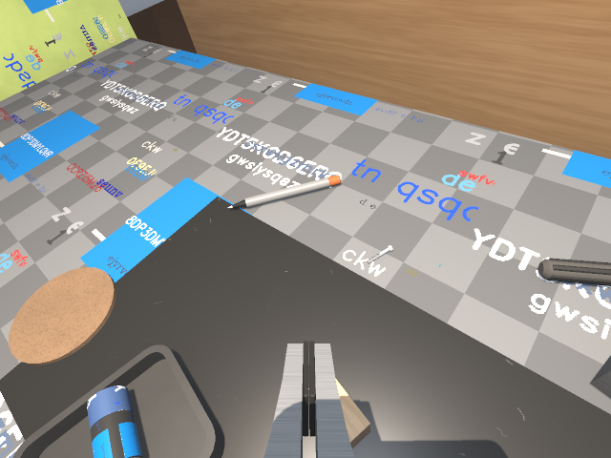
Distance of the battery near (x=113, y=425) from the lens? Tell me briefly.
Answer:
Close to 0.216 metres.
is the coaster near (x=62, y=316) behind pixel (x=410, y=438) depth-wise
Answer:
yes
What distance is there between pixel (x=146, y=451) and the coaster near (x=62, y=316)? Tell me briefly.
Answer:
About 0.157 metres apart.
I want to know how far the tray near (x=151, y=409) is from the pen near (x=288, y=192). Tell me briefly.
Answer:
Approximately 0.226 metres.
Who's closer to the camera, the pen near (x=288, y=192) or the tray near (x=151, y=409)? Tell me briefly.
Answer:
The closer one is the tray.
Tell me the distance between the camera and the bolt near (x=380, y=254). Tell me briefly.
Answer:
Roughly 0.298 metres.
